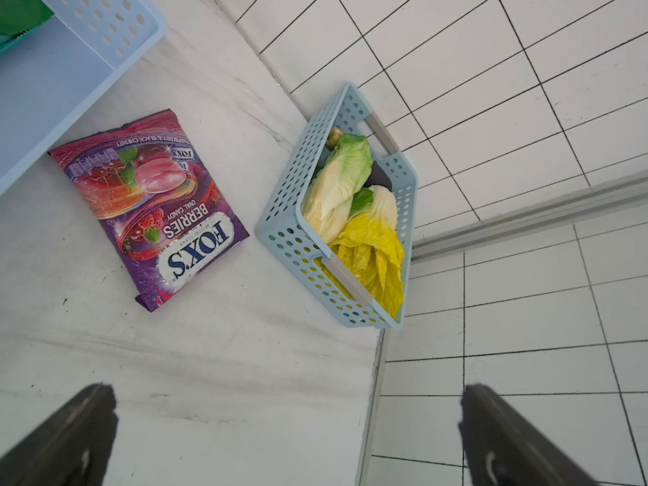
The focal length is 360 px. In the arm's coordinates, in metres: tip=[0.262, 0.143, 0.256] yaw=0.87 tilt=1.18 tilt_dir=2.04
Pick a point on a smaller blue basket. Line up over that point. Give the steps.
Smaller blue basket: pixel (286, 233)
Where the gripper would land: (45, 420)
Offset right in the image ≈ 0.172 m
Offset up in the image ≈ 0.174 m
Image right, in the arm's axes = (cos(yaw), sin(yaw)) = (cos(0.87), sin(0.87)) = (0.645, 0.764)
Image up, in the arm's axes = (-sin(yaw), cos(yaw)) = (-0.764, 0.645)
Move = offset right · image right + offset up · image up = 0.172 · (0.645, 0.764) + 0.174 · (-0.764, 0.645) = (-0.022, 0.244) m
New position = tip + move = (0.262, 0.143) + (-0.022, 0.244) = (0.240, 0.387) m
Length of the move = √((-0.022)² + 0.244²) = 0.245 m
Lined up before moving (within 0.02 m)? 0.245 ≥ 0.02, so no
